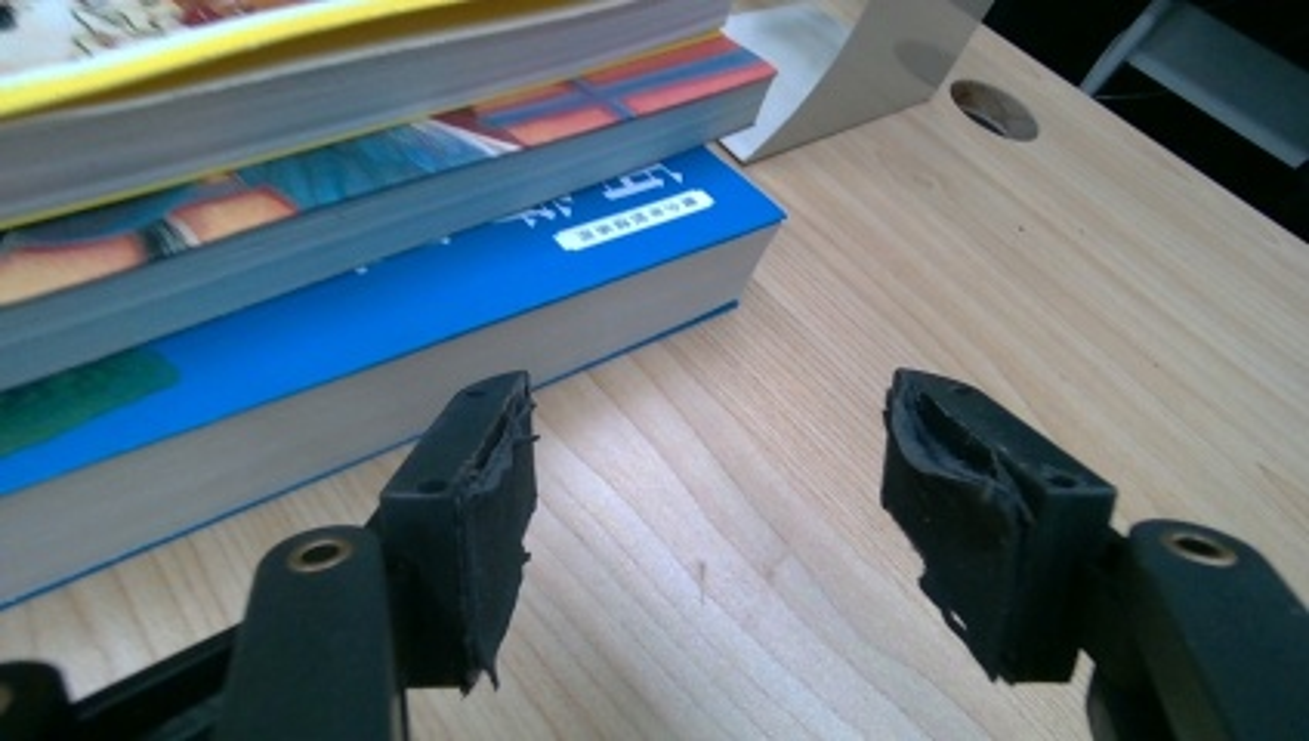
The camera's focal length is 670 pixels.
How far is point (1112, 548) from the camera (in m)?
0.068
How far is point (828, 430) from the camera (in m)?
0.192
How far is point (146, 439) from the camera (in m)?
0.110
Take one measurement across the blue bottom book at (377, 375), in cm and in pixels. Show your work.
Actual span: about 3.8 cm
Opposite edges: (339, 279), (403, 439)
Span in the image = sqrt((403 - 339)^2 + (439 - 279)^2) = 172 px
